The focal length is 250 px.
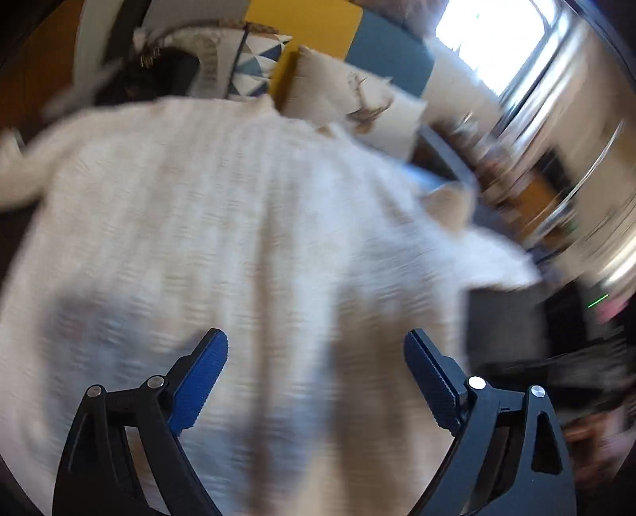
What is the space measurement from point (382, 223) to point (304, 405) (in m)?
0.175

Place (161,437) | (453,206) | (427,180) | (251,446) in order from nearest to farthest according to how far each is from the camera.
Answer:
1. (161,437)
2. (251,446)
3. (453,206)
4. (427,180)

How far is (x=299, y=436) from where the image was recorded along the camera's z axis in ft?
0.334

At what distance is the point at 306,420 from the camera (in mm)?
108

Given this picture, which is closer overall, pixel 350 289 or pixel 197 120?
pixel 350 289

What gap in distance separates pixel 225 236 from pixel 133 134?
6.58 inches

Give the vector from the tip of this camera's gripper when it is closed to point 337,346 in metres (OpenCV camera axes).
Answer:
(0.014, 0.013, 0.009)

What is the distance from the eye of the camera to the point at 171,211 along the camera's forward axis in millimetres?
148

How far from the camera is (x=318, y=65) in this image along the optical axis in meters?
0.565

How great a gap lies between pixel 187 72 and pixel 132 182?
0.522 metres

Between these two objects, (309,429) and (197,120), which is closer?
(309,429)

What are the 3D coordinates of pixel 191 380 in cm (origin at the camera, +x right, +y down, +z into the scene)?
(-4.3, 4.1, 7.2)

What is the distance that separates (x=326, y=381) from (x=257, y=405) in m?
0.041

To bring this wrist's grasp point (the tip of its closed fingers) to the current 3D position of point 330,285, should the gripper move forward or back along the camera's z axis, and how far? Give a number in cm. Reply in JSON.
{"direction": "forward", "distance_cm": 3.3}

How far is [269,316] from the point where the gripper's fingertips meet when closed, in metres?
0.026

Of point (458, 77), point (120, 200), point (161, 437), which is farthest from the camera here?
point (458, 77)

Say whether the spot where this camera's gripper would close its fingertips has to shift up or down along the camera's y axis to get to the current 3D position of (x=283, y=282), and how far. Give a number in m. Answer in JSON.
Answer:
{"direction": "up", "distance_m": 0.024}

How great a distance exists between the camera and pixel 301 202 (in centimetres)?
20.3

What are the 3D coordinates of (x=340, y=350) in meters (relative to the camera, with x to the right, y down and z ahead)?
(0.016, 0.050, 0.138)

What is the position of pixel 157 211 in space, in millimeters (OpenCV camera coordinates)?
(-108, -37, 143)

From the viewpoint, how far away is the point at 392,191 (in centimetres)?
27.8

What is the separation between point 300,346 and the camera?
0.436ft

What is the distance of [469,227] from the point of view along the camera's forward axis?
31.7 cm

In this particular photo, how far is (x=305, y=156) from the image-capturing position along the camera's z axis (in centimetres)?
24.7

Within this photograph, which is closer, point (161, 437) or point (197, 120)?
point (161, 437)

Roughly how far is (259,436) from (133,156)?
22.8 cm

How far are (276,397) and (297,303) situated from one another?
58 millimetres
